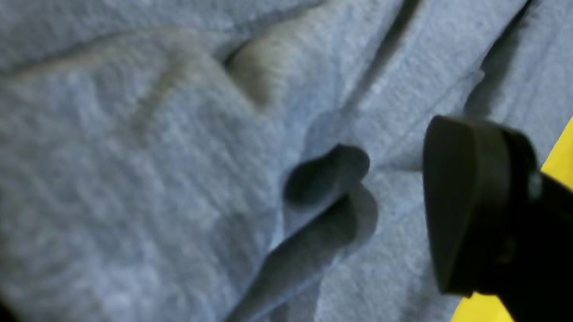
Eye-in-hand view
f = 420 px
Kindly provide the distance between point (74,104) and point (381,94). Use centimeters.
10.5 centimeters
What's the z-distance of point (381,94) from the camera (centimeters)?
15.5 centimeters
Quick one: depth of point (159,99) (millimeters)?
89 millimeters
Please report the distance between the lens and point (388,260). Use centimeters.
16.1 centimeters
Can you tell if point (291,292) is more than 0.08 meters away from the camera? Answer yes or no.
Yes
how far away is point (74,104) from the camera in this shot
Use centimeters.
8.3 centimeters
